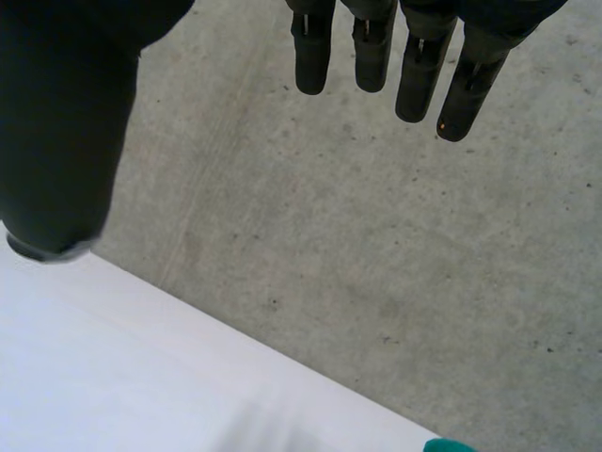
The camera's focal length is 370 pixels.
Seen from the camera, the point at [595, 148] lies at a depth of 56 cm.
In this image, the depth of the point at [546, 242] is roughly 57 cm.
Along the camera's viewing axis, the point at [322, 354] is 64 cm out.
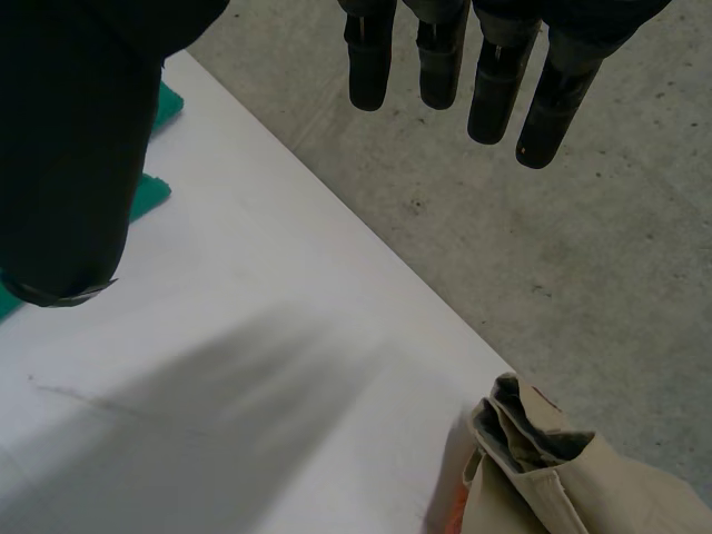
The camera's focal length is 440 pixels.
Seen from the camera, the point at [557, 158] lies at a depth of 56 cm.
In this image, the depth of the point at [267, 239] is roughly 42 cm.
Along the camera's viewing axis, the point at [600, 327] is 58 cm out.
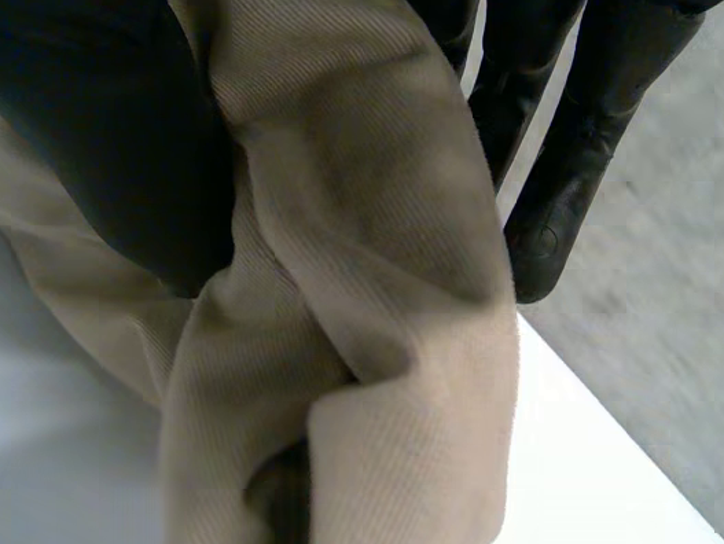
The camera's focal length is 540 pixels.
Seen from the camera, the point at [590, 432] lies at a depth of 43 cm.
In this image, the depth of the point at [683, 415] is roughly 51 cm.
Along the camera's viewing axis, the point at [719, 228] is 50 cm out.
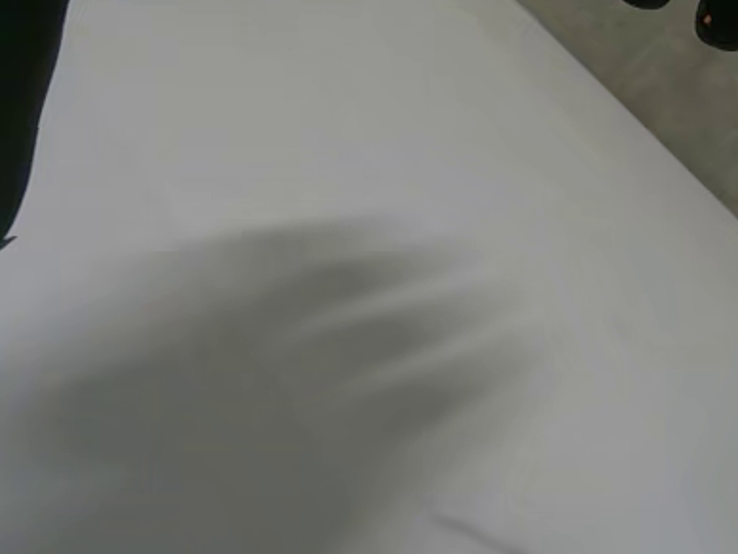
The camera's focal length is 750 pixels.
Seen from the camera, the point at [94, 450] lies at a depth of 17 cm.
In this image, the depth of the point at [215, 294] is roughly 22 cm.
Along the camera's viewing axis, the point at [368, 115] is 35 cm out.
